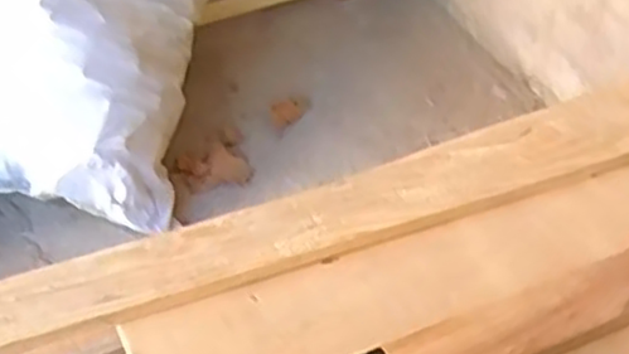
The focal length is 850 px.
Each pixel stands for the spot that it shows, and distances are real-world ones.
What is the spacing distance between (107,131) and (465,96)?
78.4 centimetres

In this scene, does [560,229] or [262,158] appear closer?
[560,229]

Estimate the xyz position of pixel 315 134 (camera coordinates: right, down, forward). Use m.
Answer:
(0.002, -0.084, 1.715)

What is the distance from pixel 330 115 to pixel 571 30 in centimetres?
48.8

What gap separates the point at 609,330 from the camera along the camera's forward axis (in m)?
0.604

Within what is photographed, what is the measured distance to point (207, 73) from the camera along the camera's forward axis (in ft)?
5.684

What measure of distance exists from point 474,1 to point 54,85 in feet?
3.087

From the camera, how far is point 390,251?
2.143 feet

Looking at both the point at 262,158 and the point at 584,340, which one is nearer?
the point at 584,340

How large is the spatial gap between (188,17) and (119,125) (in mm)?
283

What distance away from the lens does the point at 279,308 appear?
24.74 inches

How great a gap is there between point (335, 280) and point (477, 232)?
4.70 inches

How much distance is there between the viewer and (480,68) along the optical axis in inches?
73.06

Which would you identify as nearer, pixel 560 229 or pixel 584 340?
pixel 584 340

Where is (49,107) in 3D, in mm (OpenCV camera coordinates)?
(-422, -110, 1364)

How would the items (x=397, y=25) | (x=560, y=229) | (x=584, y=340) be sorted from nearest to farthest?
(x=584, y=340) < (x=560, y=229) < (x=397, y=25)

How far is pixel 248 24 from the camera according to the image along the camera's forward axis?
187.4 cm

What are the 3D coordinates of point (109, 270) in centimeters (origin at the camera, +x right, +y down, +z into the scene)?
(-15.2, 6.9, 62.6)

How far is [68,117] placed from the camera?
1.368 meters

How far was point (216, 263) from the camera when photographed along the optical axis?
0.635 m

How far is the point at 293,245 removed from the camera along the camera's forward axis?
653mm

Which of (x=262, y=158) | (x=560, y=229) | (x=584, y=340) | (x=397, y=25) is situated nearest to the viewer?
(x=584, y=340)

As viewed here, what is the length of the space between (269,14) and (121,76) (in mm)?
598
